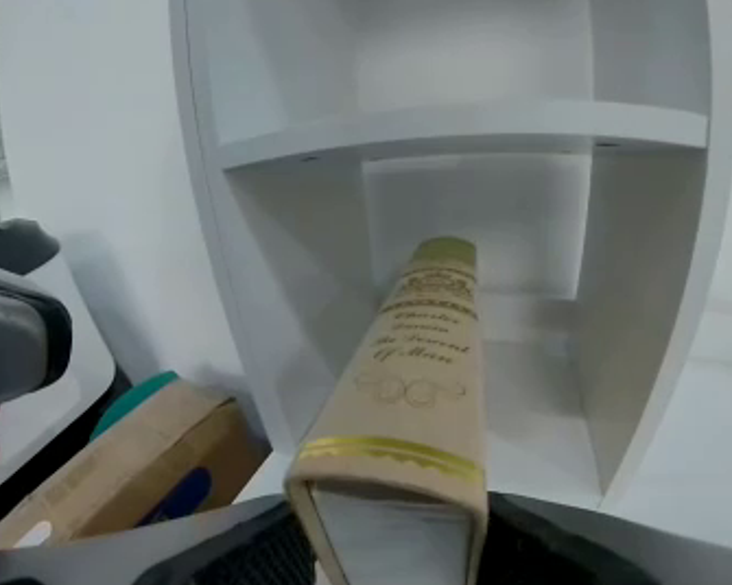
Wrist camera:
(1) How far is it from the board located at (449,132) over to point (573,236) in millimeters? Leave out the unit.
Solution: 268
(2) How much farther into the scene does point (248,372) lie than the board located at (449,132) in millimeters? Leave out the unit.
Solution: 113
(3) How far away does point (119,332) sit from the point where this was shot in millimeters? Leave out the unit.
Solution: 799
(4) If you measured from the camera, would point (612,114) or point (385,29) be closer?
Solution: point (612,114)
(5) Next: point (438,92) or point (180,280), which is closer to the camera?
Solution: point (438,92)
